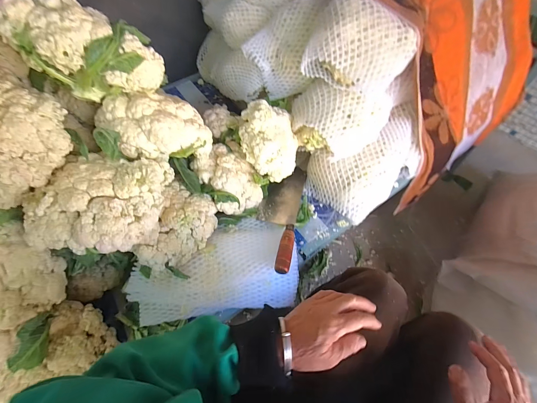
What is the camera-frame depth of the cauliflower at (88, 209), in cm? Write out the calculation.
Opposite edges: (21, 205), (163, 205)
Physical size across the view ~ 22.9 cm
Size in the image = 163 - 21 = 142 px
Focal length ~ 260 px
Distance = focal length * physical size / size in the image = 260 * 22.9 / 142 = 41.9 cm
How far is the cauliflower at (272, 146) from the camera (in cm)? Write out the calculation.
Opposite edges: (255, 100), (280, 182)
Physical size across the view ~ 18.3 cm
Size in the image = sqrt((280 - 255)**2 + (182 - 100)**2) = 86 px
Distance = focal length * physical size / size in the image = 260 * 18.3 / 86 = 55.3 cm
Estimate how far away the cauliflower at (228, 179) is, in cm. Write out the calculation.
Opposite edges: (214, 144), (254, 207)
Physical size across the view ~ 15.8 cm
Size in the image = sqrt((254 - 214)**2 + (207 - 144)**2) = 75 px
Distance = focal length * physical size / size in the image = 260 * 15.8 / 75 = 54.8 cm
